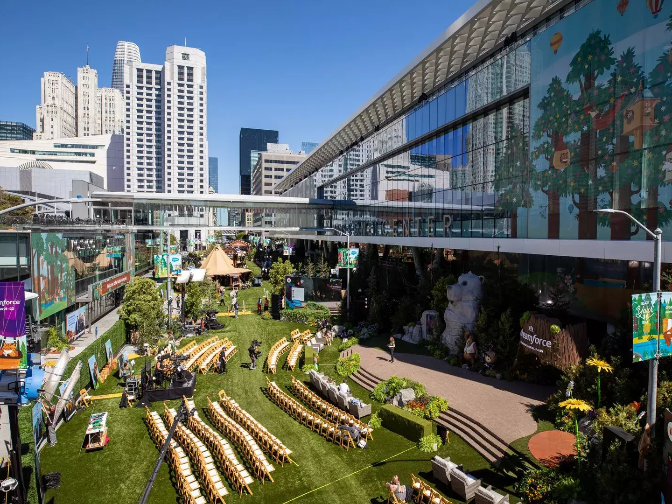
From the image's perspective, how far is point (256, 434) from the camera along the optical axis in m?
15.4

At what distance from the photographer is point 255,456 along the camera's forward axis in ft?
44.7

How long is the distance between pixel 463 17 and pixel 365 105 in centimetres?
1731

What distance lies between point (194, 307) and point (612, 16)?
2925 cm

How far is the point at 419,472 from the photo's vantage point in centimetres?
1304

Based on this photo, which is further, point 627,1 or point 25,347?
point 627,1

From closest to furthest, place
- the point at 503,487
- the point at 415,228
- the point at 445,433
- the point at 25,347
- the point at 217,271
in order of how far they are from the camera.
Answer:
1. the point at 25,347
2. the point at 503,487
3. the point at 445,433
4. the point at 415,228
5. the point at 217,271

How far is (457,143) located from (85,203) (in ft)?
140

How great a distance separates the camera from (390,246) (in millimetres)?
40999

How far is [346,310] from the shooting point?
33.8 m

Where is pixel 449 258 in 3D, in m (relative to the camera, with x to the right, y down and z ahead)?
(7.85, 0.43, 30.88)

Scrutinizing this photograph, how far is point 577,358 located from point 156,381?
17054 millimetres

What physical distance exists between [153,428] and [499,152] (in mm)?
20758

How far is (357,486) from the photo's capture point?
1259 cm

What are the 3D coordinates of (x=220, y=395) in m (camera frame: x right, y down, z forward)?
(-4.60, 5.80, 18.98)

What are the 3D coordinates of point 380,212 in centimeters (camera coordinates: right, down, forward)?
(414, -359, 4126)

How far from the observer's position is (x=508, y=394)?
1737 cm

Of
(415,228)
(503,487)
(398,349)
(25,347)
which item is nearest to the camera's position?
(25,347)

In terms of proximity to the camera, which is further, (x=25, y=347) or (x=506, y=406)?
(x=506, y=406)

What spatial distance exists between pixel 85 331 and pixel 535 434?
88.7ft

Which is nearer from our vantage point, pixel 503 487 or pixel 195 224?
pixel 503 487

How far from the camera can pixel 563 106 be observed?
19058mm

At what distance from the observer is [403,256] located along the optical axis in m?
37.6
